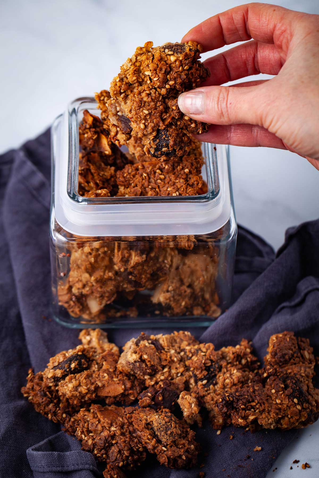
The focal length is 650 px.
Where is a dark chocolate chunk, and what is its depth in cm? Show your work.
Location: (72, 365)
Edge pixels: (54, 379), (87, 358)
Span in the image = √((87 − 54)² + (379 − 358)²) = 39 px
Actual span ≈ 2.4 cm
Depth = focal length × actual span / span in the image = 650 × 2.4 / 39 = 40.0 cm
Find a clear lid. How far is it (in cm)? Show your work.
Location: (134, 207)
Edge pixels: (52, 174), (229, 215)
Span in the image = √((229 − 52)² + (215 − 174)²) = 182 px
Actual span ≈ 11.2 cm
Depth = focal length × actual span / span in the image = 650 × 11.2 / 182 = 40.0 cm
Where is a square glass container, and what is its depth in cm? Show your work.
Location: (138, 245)
Edge pixels: (52, 197), (230, 295)
Span in the image = √((230 − 52)² + (295 − 197)²) = 203 px
Actual span ≈ 13.0 cm
Depth = focal length × actual span / span in the image = 650 × 13.0 / 203 = 41.6 cm
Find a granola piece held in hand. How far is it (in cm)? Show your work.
Location: (155, 99)
Edge pixels: (144, 150), (176, 43)
Span in the image = √((176 − 144)² + (150 − 43)²) = 112 px
Actual span ≈ 6.5 cm
Depth = focal length × actual span / span in the image = 650 × 6.5 / 112 = 37.7 cm
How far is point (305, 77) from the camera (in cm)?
35.3
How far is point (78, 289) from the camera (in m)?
0.425
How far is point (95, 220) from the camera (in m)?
0.399
